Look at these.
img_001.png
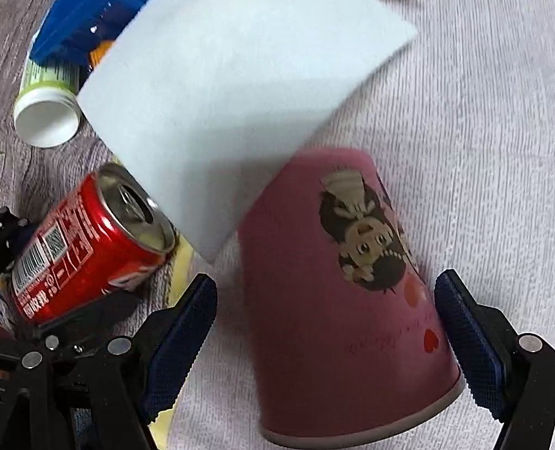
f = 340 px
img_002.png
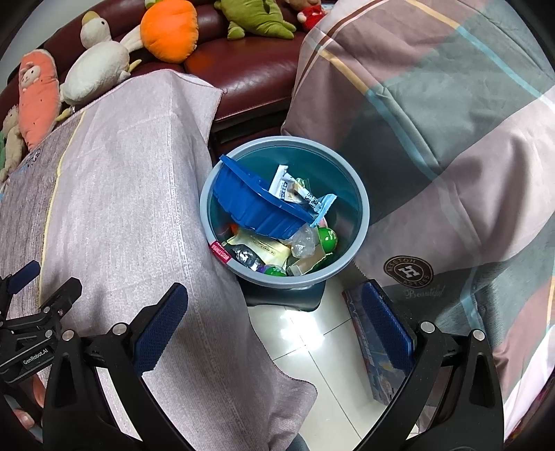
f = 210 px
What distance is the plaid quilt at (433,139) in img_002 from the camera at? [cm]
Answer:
18 centimeters
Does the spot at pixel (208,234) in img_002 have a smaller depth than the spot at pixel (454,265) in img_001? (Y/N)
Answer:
N
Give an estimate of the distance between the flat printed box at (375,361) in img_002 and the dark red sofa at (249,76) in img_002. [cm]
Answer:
87 centimeters
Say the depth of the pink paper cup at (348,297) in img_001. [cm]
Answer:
9 centimeters
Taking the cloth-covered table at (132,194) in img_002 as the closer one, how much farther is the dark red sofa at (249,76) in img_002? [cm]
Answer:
26 centimeters
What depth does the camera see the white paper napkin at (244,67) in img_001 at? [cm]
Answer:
12 centimeters
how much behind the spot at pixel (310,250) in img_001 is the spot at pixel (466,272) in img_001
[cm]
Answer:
3 centimeters
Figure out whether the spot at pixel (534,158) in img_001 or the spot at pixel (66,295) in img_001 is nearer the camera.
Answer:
the spot at pixel (534,158) in img_001
